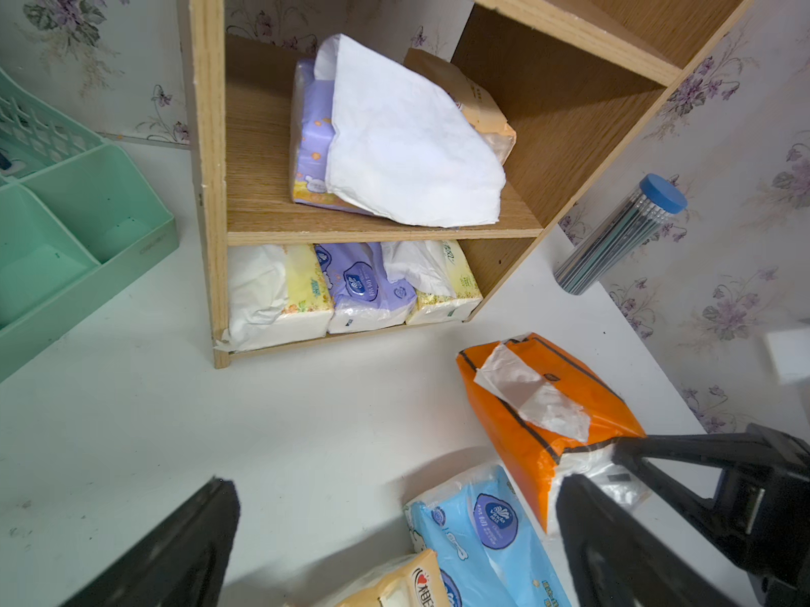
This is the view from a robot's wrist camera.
Prompt: Is the blue pack seen at x=464, y=519 or the tissue box seen at x=438, y=308 located farther from the gripper's fingertips?
Response: the tissue box

Prompt: Assuming the blue pack seen at x=464, y=519 stays put, should the tissue pack seen at x=373, y=302 be carried down or up in the picture to reach it?
Response: down

Prompt: Which way should the gripper move sideways to get away from the tissue pack seen at x=373, y=302, left or right?
Response: right

